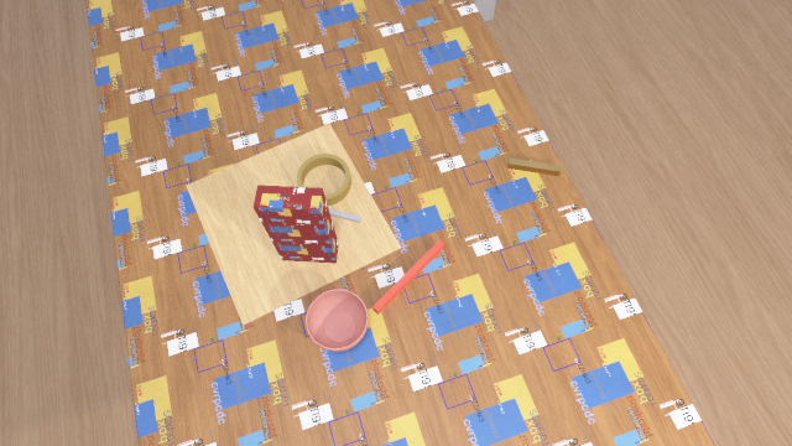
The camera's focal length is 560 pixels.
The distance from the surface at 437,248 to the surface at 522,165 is 22 cm.
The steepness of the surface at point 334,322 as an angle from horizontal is 1 deg.
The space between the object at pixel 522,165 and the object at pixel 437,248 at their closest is 19 cm.
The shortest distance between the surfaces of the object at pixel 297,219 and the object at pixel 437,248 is 10 cm.
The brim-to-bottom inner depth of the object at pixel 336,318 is 4 cm.
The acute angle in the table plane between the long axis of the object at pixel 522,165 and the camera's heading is 76 deg.
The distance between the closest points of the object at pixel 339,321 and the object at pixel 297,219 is 6 cm.
